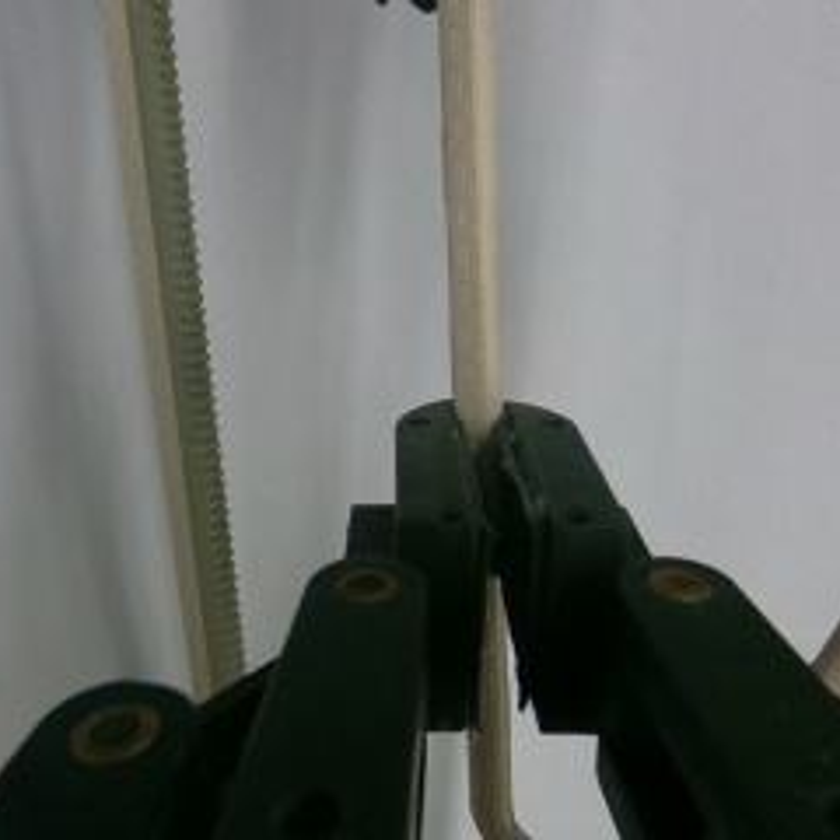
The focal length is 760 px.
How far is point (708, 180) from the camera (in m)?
0.25
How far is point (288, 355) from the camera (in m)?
0.17
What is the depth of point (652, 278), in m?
0.23
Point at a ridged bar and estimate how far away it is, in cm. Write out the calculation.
Position in the image: (173, 351)
Opposite edges: (145, 349), (207, 342)
Size in the image = √((207 − 145)² + (349 − 342)²) = 62 px
Real size ≈ 1.2 cm
Distance from the camera = focal length × real size ÷ size in the image = 760 × 1.2 ÷ 62 = 14.7 cm
